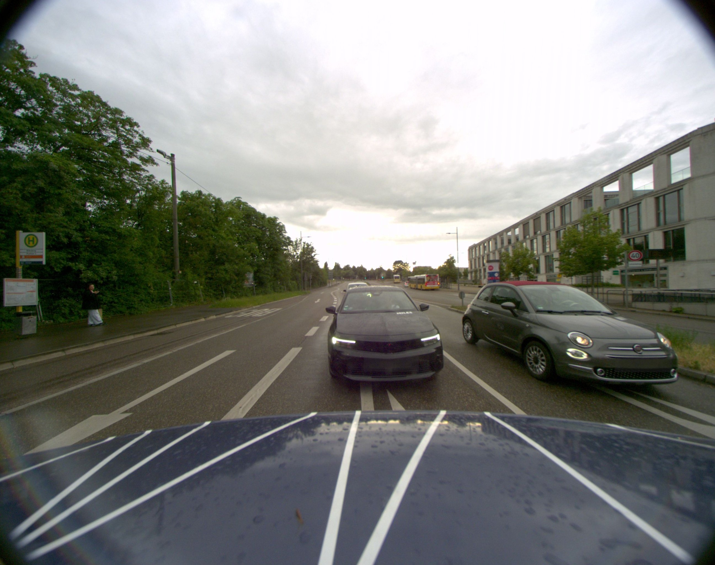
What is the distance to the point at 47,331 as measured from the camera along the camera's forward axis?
9.88m

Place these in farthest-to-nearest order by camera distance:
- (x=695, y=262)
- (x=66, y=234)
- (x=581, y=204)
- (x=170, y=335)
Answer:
(x=581, y=204)
(x=695, y=262)
(x=66, y=234)
(x=170, y=335)

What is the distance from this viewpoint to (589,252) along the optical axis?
17.1m

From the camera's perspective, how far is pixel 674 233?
2689 centimetres

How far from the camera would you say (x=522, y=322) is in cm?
418

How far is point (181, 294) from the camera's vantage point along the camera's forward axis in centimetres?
1889

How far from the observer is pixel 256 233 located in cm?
3296

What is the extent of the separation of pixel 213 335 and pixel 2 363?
4462mm

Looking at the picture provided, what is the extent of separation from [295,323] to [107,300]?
10.5 metres

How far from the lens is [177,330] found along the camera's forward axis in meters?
10.7

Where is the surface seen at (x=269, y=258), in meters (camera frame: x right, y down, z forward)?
(-14.46, -4.31, 40.74)

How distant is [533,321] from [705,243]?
1402 inches

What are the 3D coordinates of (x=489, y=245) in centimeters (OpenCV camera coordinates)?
(3977, -1224, 7653)

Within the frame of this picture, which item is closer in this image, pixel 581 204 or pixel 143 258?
pixel 143 258

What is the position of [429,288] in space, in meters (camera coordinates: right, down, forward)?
(13.40, 0.67, 47.39)

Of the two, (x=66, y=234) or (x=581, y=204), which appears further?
(x=581, y=204)

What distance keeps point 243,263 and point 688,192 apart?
151 feet

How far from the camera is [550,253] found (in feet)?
153

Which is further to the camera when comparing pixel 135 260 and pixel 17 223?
pixel 135 260

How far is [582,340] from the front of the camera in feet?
11.4

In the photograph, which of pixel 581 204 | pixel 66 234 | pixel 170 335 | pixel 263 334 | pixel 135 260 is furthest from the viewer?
pixel 581 204

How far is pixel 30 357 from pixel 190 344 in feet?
10.8

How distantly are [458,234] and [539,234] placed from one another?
70.5ft
